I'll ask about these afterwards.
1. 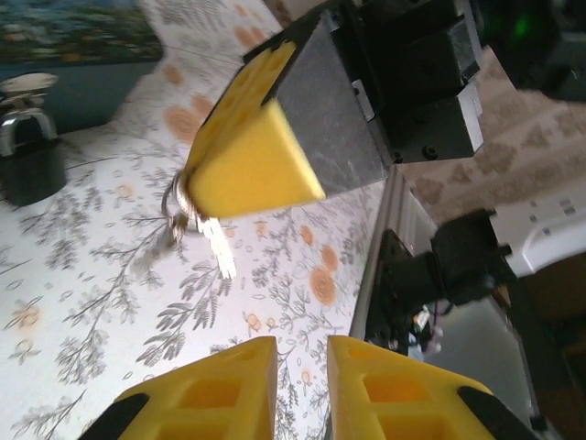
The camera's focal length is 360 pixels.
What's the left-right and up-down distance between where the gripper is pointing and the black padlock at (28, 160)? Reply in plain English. The in-plane displacement between the gripper axis and the black padlock at (28, 160) amounts to 137mm to the left and 22mm up.
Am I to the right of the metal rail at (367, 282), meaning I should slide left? No
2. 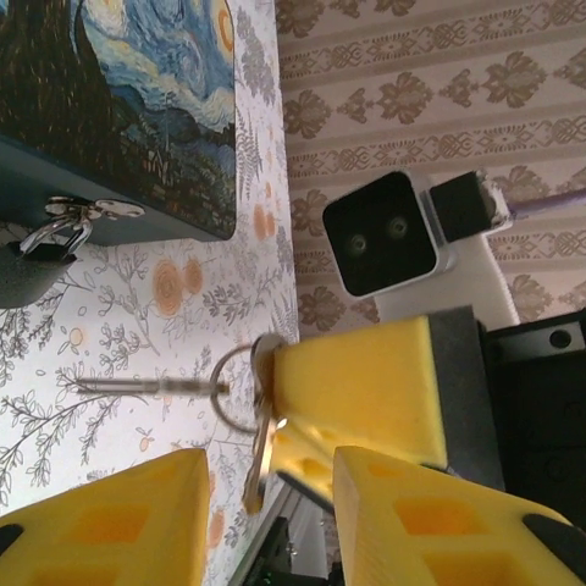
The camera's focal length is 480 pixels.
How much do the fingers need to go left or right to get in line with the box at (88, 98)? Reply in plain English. The side offset from the fingertips to the box at (88, 98) works out to 53mm to the left.
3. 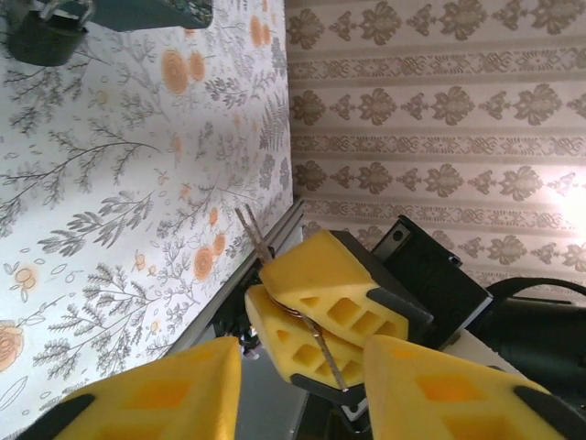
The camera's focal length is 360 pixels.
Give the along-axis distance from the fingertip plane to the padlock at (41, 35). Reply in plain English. The axial distance from the jaws to the padlock at (41, 35) is 140mm.
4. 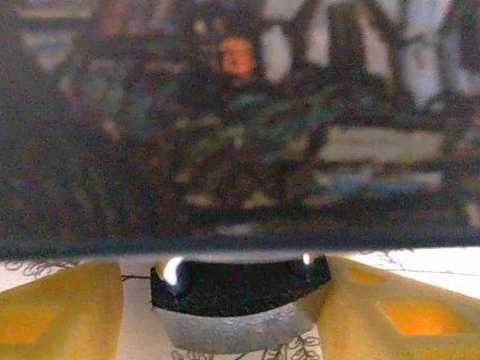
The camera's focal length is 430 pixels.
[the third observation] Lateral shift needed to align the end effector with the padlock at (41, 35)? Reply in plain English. The left/right displacement of the padlock at (41, 35) relative to the tool tip is 136mm to the left.
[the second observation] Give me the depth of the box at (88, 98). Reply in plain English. Looking through the camera, the box at (88, 98) is about 138mm away.
